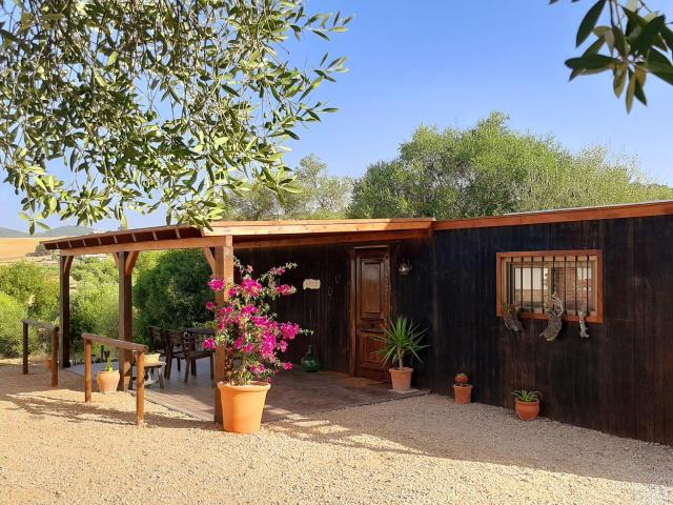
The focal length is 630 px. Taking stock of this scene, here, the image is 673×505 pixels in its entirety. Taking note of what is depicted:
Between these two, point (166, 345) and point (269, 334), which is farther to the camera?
point (166, 345)

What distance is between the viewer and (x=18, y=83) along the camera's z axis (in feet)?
11.7

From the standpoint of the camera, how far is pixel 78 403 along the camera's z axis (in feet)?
25.1

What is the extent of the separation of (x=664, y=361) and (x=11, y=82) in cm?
563

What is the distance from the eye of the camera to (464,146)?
22.9m

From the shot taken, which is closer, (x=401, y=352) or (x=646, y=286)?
(x=646, y=286)

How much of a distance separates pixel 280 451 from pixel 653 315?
3.63 metres

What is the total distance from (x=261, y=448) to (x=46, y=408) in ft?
10.6

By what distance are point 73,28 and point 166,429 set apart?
13.5ft

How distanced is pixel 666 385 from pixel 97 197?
5061mm

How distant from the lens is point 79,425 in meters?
6.51

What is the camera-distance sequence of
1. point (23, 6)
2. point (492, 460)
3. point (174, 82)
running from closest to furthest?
point (23, 6), point (174, 82), point (492, 460)

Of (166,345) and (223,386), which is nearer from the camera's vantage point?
(223,386)

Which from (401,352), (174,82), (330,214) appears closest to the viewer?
(174,82)

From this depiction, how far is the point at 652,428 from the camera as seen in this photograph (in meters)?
5.78

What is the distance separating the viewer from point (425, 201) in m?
22.7

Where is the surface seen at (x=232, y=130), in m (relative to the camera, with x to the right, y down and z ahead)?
(-0.60, -0.70, 3.62)

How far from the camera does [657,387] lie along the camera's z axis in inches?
227

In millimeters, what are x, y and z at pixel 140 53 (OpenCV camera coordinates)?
(-1300, -1321, 4168)

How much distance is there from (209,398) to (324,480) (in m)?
3.33

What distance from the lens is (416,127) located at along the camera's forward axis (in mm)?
24484

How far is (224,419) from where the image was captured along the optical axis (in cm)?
617

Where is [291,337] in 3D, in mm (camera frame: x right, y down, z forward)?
(-459, 869, 6457)
